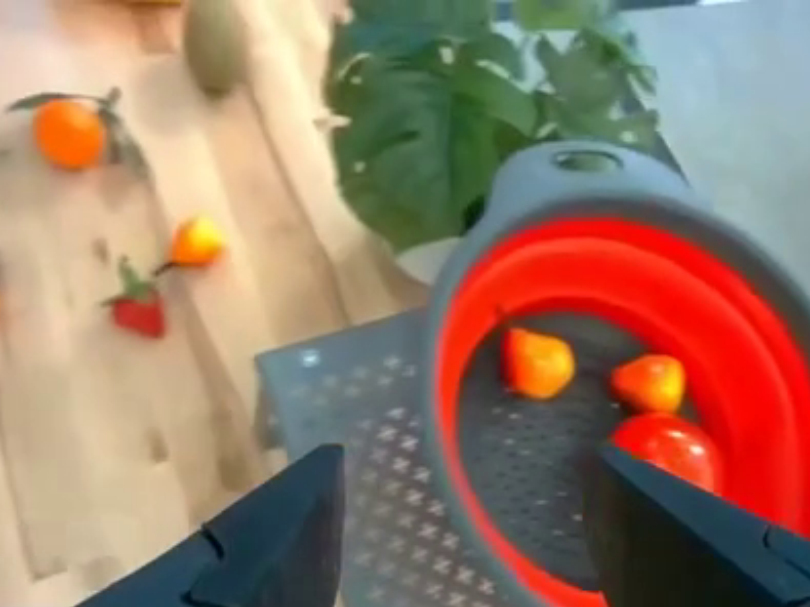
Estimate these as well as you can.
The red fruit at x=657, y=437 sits 8 inches from the gripper's fingertips.
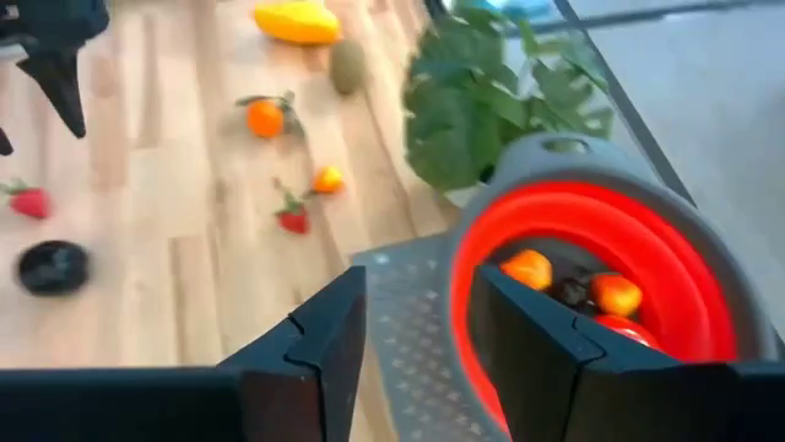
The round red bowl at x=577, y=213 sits 9 inches from the gripper's fingertips.
